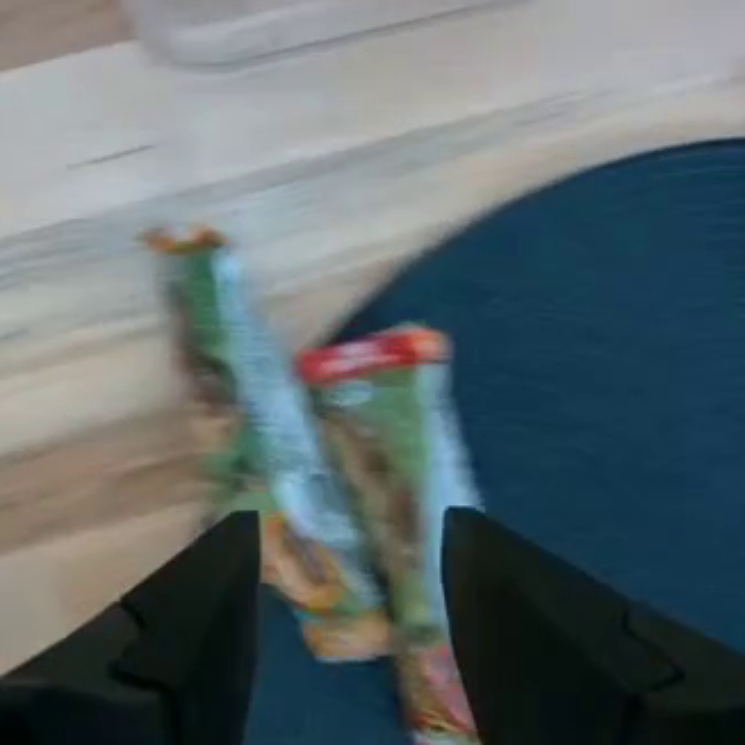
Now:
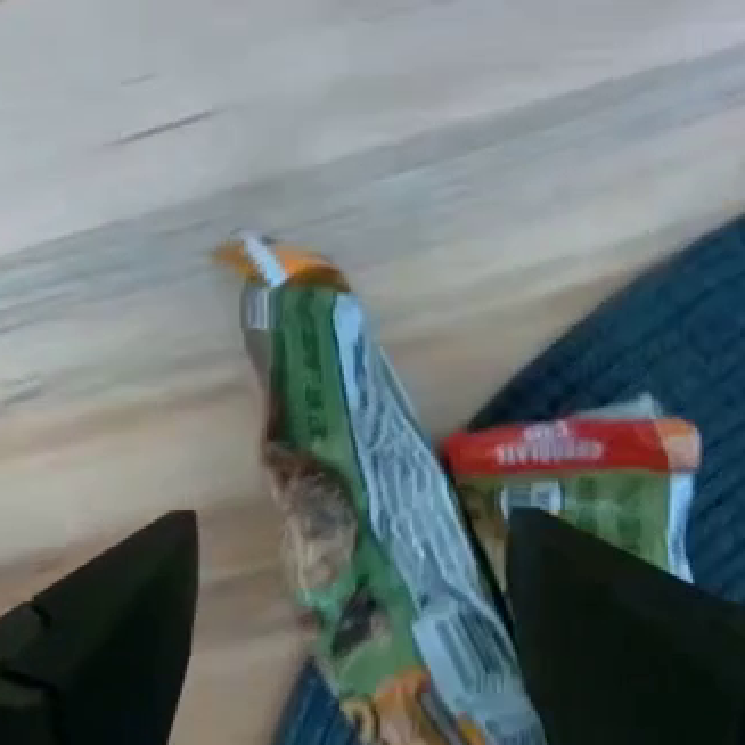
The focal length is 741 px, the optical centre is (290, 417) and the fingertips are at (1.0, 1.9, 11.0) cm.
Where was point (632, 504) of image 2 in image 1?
[409, 386]
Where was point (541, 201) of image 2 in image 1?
[357, 207]
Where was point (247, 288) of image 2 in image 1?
[165, 258]
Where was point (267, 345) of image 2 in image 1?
[180, 287]
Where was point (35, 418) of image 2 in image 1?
[18, 351]
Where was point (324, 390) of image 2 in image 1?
[216, 313]
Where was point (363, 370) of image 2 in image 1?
[242, 299]
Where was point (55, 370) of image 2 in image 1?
[33, 317]
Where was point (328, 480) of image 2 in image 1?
[219, 370]
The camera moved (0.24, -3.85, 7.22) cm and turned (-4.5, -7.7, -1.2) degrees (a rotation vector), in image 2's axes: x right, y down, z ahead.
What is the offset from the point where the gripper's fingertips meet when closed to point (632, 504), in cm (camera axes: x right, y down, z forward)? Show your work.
Same point in image 1: (409, 386)
Lens distortion: small
With the camera's turn undone = (409, 386) rotated by (4.5, 7.7, 1.2) degrees = (516, 329)
Disparity in y = 329 - 504 = -175 px
Pixels from centre = 329 - 417 = -88 px
Depth = (focal length * move down - pixels from centre * move ahead) / disparity = (741 * (-3.85) - (-88) * 7.22) / (-175) = (-2852.85 - (-635.36)) / (-175) = -2217.49 / (-175) = 12.7 cm
Right of the camera = (x - centre x) * depth / focal length = (632 - 290) * 12.7 / 741 = 5.9 cm
Down from the camera = (y - centre y) * depth / focal length = (504 - 417) * 12.7 / 741 = 1.5 cm
From the fingertips = (right, down, depth) - fingertips = (5.9, 1.5, 12.7) - (1.0, 1.9, 11.0) = (4.9, -0.4, 1.7) cm
Between the fingers? no
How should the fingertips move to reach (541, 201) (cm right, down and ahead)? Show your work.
Same point in image 1: (357, 207)
Lens distortion: small
With the camera's turn undone = (357, 207) rotated by (4.5, 7.7, 1.2) degrees = (468, 140)
Disparity in x = 468 - 541 = -73 px
Pixels from centre = 468 - 290 = 178 px
Depth = (focal length * move right - pixels from centre * move ahead) / disparity = (741 * 0.24 - 178 * 7.22) / (-73) = (177.84 - 1285.16) / (-73) = -1107.32 / (-73) = 15.2 cm
Right of the camera = (x - centre x) * depth / focal length = (541 - 290) * 15.2 / 741 = 5.1 cm
Down from the camera = (y - centre y) * depth / focal length = (201 - 417) * 15.2 / 741 = -4.4 cm
From the fingertips = (right, down, depth) - fingertips = (5.1, -4.4, 15.2) - (1.0, 1.9, 11.0) = (4.1, -6.3, 4.2) cm
Between the fingers? no
